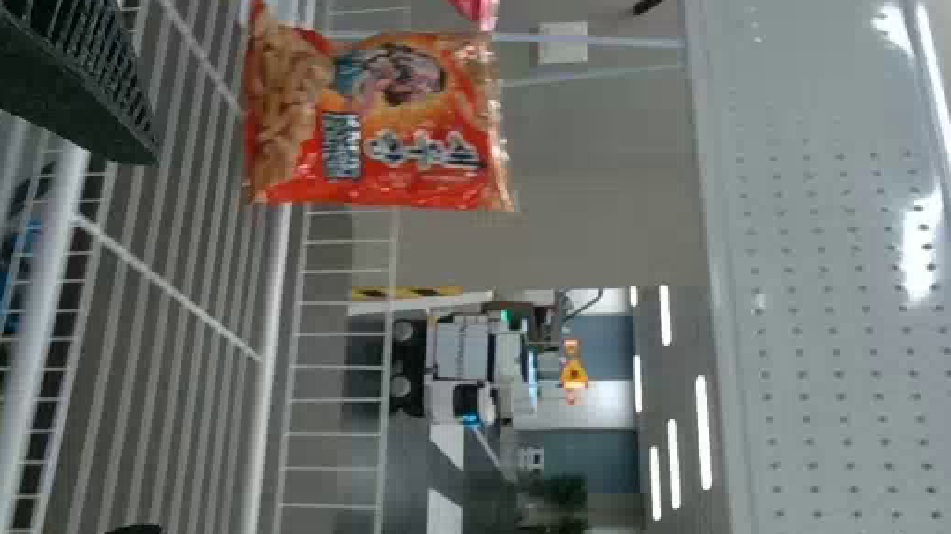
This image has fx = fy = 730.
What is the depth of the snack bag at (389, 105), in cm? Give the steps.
Physical span ≈ 20.1 cm
Edges: (247, 100), (499, 109)
Apparent span = √((499 − 247)² + (109 − 100)²) = 252 px
Distance from the camera = focal length × physical span ÷ apparent span = 730 × 20.1 ÷ 252 = 58.2 cm
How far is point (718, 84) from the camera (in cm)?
59.5
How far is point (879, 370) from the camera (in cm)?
50.9
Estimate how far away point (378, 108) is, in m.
0.56
